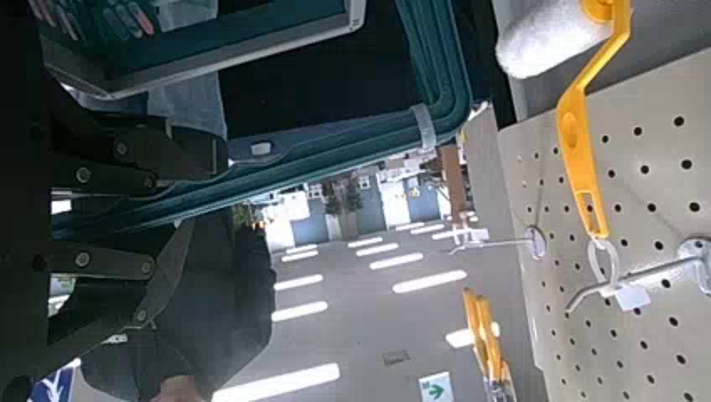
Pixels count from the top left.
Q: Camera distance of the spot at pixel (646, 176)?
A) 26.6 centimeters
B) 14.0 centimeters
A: A) 26.6 centimeters
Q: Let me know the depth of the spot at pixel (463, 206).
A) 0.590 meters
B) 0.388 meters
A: B) 0.388 meters
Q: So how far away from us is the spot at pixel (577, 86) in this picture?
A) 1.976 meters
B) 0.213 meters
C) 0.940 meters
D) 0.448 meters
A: B) 0.213 meters
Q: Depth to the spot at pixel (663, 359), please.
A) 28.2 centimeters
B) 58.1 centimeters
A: A) 28.2 centimeters
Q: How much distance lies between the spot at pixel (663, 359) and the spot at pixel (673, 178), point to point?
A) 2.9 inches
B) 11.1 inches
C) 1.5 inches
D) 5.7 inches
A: D) 5.7 inches
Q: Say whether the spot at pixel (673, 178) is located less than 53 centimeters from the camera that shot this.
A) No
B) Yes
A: B) Yes
